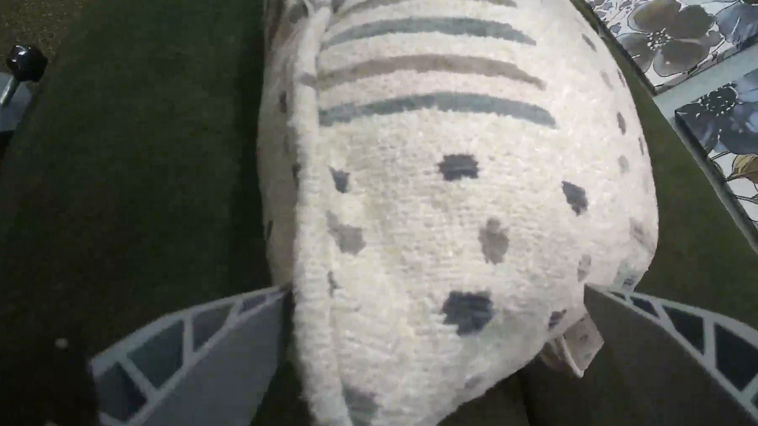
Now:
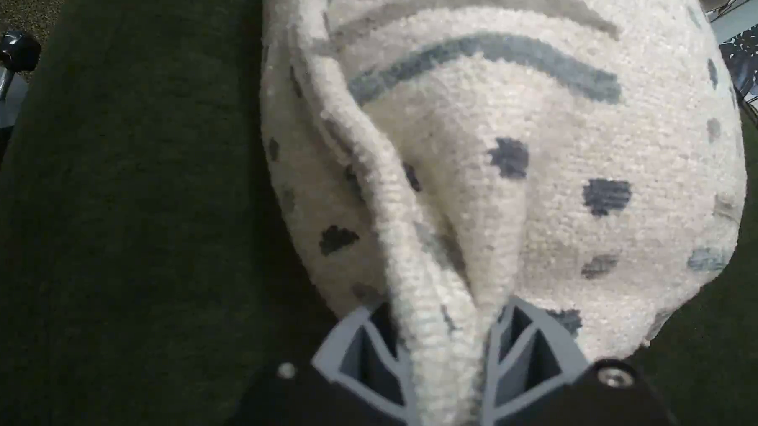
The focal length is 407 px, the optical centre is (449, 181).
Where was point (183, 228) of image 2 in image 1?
[160, 220]
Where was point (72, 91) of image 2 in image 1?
[80, 102]
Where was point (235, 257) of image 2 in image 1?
[199, 248]
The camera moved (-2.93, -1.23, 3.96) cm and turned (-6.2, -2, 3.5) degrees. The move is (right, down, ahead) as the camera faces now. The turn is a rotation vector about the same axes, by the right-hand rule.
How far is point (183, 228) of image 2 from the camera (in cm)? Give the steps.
Same point in image 1: (160, 220)
Lens distortion: too large to triangulate
Depth by eye: about 16.0 cm
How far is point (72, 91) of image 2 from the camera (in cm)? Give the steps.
Same point in image 1: (80, 102)
Lens distortion: too large to triangulate
Depth by eye: about 16.9 cm
